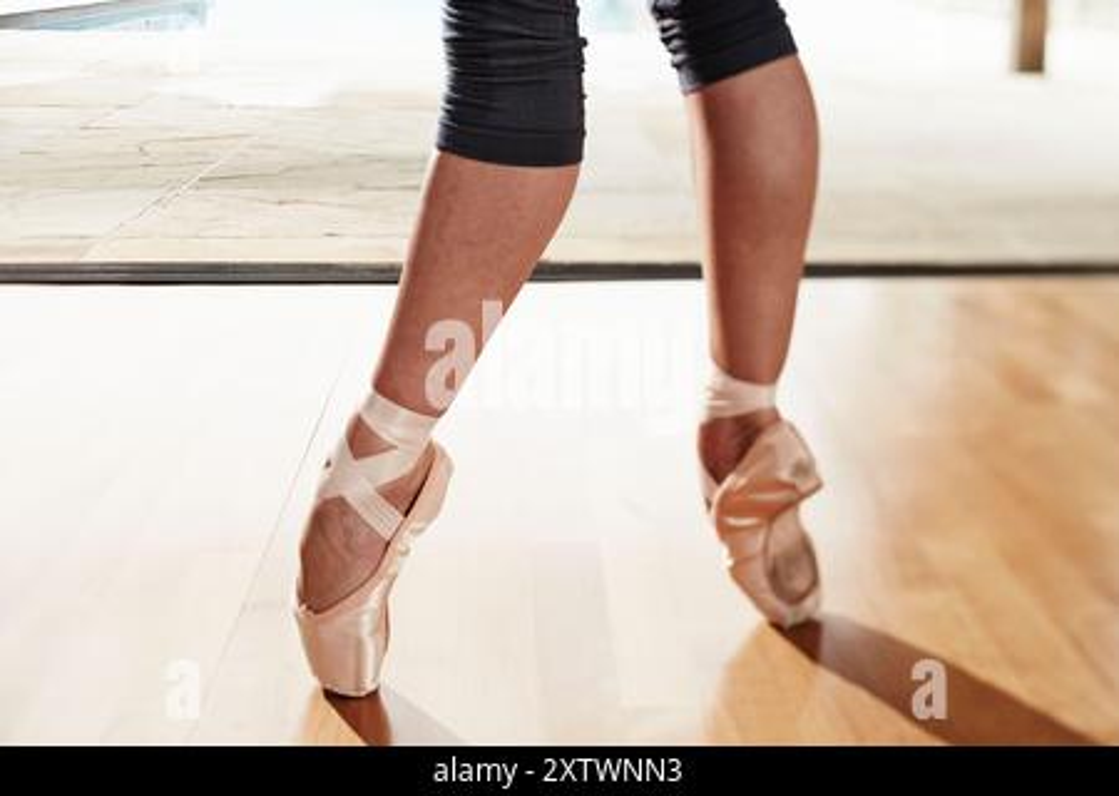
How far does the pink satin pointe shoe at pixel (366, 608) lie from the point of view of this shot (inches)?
I'd say 73.1 in.

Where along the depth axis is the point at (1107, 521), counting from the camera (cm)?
Approximately 222.1 cm.

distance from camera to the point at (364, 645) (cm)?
Looks like 185.3 cm.

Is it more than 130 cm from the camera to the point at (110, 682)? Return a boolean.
true

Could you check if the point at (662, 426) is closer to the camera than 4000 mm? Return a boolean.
true

